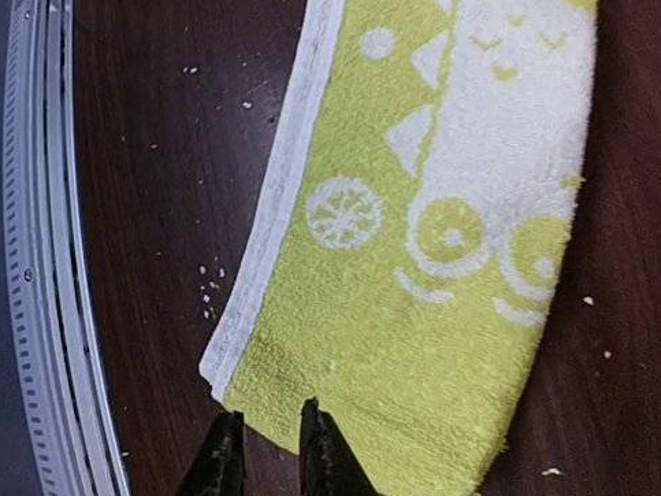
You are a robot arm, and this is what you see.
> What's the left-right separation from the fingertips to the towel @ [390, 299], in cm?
Roughly 4.5 cm right for the towel @ [390, 299].
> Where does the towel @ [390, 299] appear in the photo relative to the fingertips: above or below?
The towel @ [390, 299] appears above the fingertips in the photo.
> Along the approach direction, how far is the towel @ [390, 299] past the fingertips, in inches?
Roughly 2.9 in.
